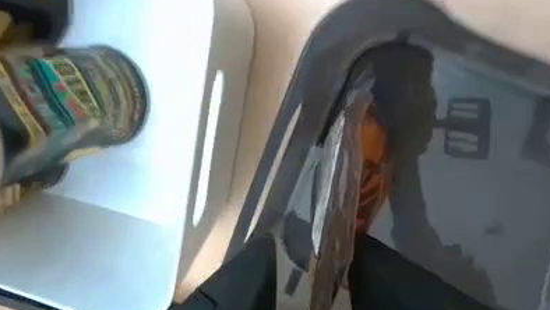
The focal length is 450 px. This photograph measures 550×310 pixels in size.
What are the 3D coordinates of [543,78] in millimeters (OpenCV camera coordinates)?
(86, -24, 147)

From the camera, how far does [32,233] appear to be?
8.04 inches

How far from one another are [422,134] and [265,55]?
7.9cm

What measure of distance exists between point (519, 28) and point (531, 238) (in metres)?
0.092

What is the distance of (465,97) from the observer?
19.7cm

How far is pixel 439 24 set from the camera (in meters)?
0.129

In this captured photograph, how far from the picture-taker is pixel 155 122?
0.740 ft

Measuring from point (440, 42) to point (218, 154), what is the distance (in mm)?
103

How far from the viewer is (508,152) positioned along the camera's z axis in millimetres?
198

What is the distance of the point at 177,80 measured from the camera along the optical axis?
219mm

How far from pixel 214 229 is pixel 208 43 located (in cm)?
12.4

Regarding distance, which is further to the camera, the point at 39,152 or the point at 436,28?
the point at 39,152

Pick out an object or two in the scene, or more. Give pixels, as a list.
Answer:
- thin packet (334,226)

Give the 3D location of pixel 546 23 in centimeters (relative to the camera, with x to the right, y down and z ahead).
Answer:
(10.9, -5.3, 18.5)

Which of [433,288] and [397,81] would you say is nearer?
[433,288]

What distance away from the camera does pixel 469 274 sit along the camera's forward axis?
0.701 feet

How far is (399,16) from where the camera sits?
12.5 centimetres
